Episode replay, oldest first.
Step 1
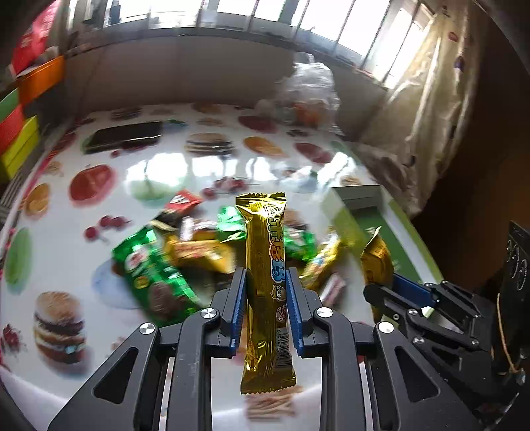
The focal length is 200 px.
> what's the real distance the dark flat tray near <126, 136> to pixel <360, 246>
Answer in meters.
I get 0.444 metres.
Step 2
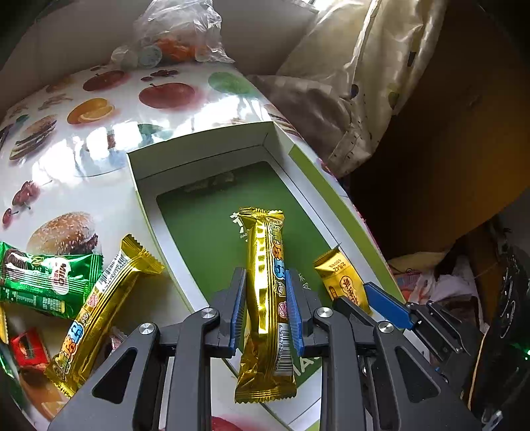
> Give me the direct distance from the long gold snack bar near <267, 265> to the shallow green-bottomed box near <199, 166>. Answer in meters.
About 0.114 metres, straight-line.
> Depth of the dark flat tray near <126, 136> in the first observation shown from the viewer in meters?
0.300 metres from the camera.
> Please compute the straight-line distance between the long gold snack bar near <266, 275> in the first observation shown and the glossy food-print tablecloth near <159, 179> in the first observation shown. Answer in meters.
It comes to 0.238 metres.
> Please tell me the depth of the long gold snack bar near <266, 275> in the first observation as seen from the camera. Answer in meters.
It's roughly 0.111 metres from the lens.
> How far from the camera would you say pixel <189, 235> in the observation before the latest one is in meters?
I'd estimate 0.210 metres.
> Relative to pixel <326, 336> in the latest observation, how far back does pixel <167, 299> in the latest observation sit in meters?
Pixel <167, 299> in the latest observation is 0.054 metres farther back.
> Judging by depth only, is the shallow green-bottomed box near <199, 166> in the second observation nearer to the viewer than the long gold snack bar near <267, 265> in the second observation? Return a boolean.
false
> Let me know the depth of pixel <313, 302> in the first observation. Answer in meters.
0.087 metres.
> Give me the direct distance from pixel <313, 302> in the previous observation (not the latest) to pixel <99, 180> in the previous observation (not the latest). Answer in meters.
Approximately 0.330 metres.
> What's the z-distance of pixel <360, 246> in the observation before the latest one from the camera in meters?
Pixel <360, 246> in the observation before the latest one sits about 0.254 metres away.
